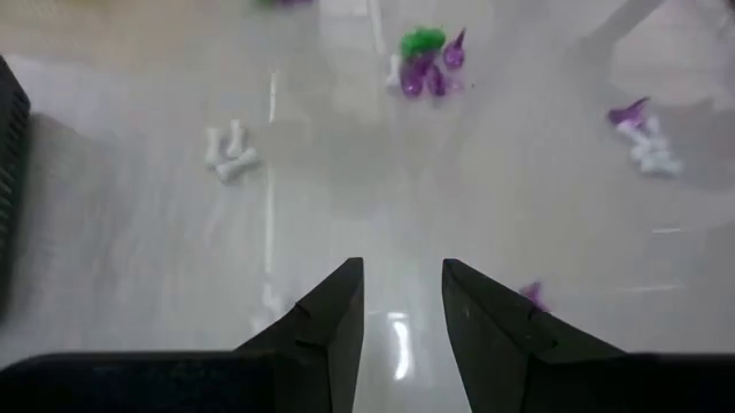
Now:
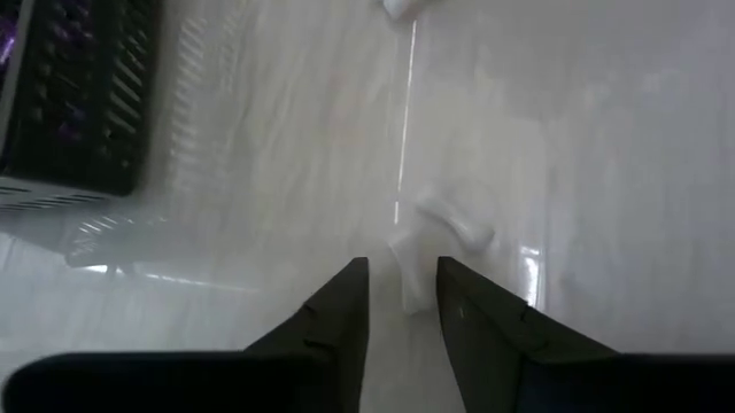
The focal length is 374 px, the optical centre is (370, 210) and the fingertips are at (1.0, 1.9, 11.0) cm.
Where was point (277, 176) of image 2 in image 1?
[136, 295]
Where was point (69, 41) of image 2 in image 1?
out of view
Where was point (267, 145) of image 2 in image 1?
[127, 272]
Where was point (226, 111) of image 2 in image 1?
[91, 247]
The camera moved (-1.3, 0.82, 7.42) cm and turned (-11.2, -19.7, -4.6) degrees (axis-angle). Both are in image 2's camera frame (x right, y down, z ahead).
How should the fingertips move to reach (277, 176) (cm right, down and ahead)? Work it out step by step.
In image 1: (136, 295)
Lens distortion: small, but the point shifts too little to triangulate reliably
Estimated depth ≈ 12.7 cm
Right of the camera = (x - centre x) · depth / focal length = (277 - 370) · 12.7 / 374 = -3.2 cm
Down from the camera = (y - centre y) · depth / focal length = (176 - 210) · 12.7 / 374 = -1.2 cm
From the fingertips = (right, down, depth) - fingertips = (-3.2, -1.2, 12.7) - (1.0, 1.9, 11.0) = (-4.2, -3.1, 1.7) cm
Between the fingers? no
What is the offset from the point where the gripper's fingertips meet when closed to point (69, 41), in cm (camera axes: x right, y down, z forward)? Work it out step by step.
In image 1: out of view, so can't triangulate
Estimated depth ≈ 10.6 cm
Right of the camera ≈ -8.7 cm
Down from the camera ≈ -4.8 cm
From the fingertips = (right, down, depth) - fingertips = (-8.7, -4.8, 10.6) - (1.0, 1.9, 11.0) = (-9.7, -6.7, -0.4) cm
Between the fingers? no
